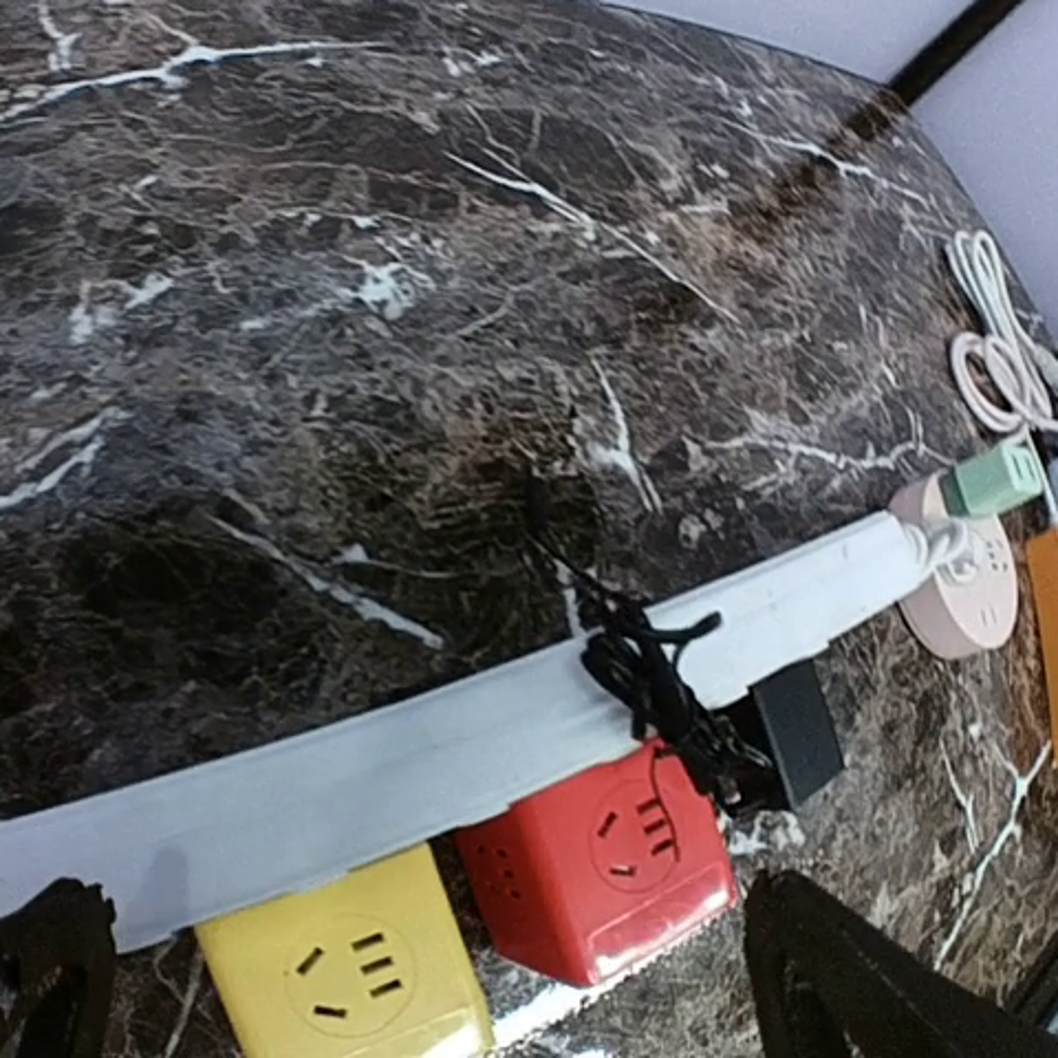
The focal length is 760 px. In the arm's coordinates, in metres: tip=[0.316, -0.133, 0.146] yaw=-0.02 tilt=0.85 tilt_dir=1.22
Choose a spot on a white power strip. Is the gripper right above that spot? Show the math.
White power strip: at (188, 847)
Spot straight below the gripper: (325, 885)
Offset right in the image: about -0.032 m
Offset up in the image: about 0.008 m
Image right, in the arm's axes = (cos(yaw), sin(yaw)) = (cos(-0.02), sin(-0.02)) = (1.000, -0.020)
Image up, in the arm's axes = (-sin(yaw), cos(yaw)) = (0.020, 1.000)
Move = offset right * image right + offset up * image up = -0.032 * (1.000, -0.020) + 0.008 * (0.020, 1.000) = (-0.032, 0.009) m
Goal = tip + move = (0.316, -0.133) + (-0.032, 0.009) = (0.284, -0.124) m
Length of the move = sqrt((-0.032)^2 + 0.009^2) = 0.033 m
Lined up (within 0.02 m)? 0.033 >= 0.02, so no
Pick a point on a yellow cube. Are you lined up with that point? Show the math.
Yellow cube: at (349, 968)
Spot straight below the gripper: (325, 885)
Offset right in the image: about 0.005 m
Offset up in the image: about -0.021 m
Image right, in the arm's axes = (cos(yaw), sin(yaw)) = (cos(-0.02), sin(-0.02)) = (1.000, -0.020)
Image up, in the arm's axes = (-sin(yaw), cos(yaw)) = (0.020, 1.000)
Move = offset right * image right + offset up * image up = 0.005 * (1.000, -0.020) + (-0.021) * (0.020, 1.000) = (0.005, -0.021) m
Goal = tip + move = (0.316, -0.133) + (0.005, -0.021) = (0.321, -0.154) m
Length of the move = sqrt(0.005^2 + (-0.021)^2) = 0.022 m
Lined up (within 0.02 m)? 0.022 >= 0.02, so no
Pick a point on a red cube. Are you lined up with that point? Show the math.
Red cube: at (605, 869)
Spot straight below the gripper: (325, 885)
Offset right in the image: about 0.073 m
Offset up in the image: about -0.001 m
Image right, in the arm's axes = (cos(yaw), sin(yaw)) = (cos(-0.02), sin(-0.02)) = (1.000, -0.020)
Image up, in the arm's axes = (-sin(yaw), cos(yaw)) = (0.020, 1.000)
Move = offset right * image right + offset up * image up = 0.073 * (1.000, -0.020) + (-0.001) * (0.020, 1.000) = (0.073, -0.002) m
Goal = tip + move = (0.316, -0.133) + (0.073, -0.002) = (0.389, -0.135) m
Length of the move = sqrt(0.073^2 + (-0.002)^2) = 0.073 m
Lined up (within 0.02 m)? 0.073 >= 0.02, so no
